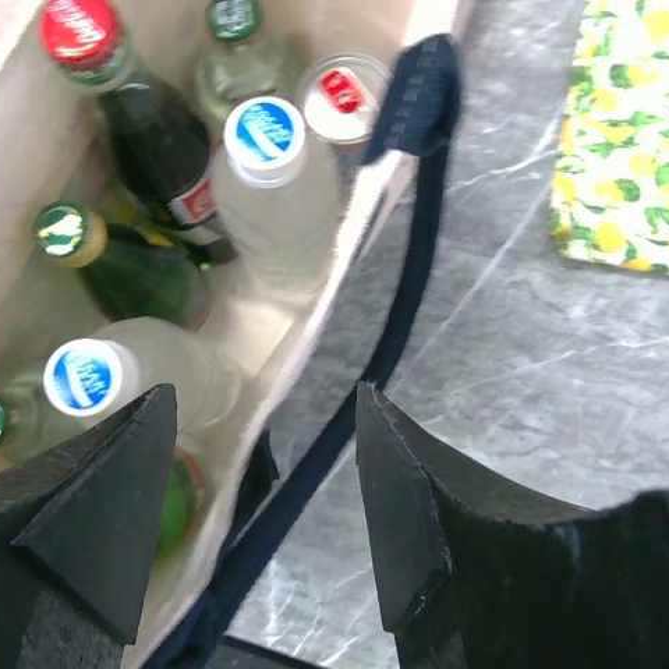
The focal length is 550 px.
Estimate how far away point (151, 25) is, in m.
0.256
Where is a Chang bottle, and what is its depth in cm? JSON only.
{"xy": [137, 272], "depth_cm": 29.2}
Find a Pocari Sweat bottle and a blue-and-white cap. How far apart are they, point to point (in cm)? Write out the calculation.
Pocari Sweat bottle: at (276, 180), depth ≈ 22.6 cm
Blue-and-white cap: at (264, 135), depth ≈ 21.2 cm
Gap in the image plane ≈ 1.4 cm
Depth gap = 22.6 − 21.2 = 1.4 cm
Total distance = √(gap in the image plane² + depth gap²) = √(1.4² + 1.4²) = 2.0 cm
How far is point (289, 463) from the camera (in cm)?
40.1
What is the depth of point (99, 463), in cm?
9.1
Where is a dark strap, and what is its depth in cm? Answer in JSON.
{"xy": [421, 105], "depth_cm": 15.9}
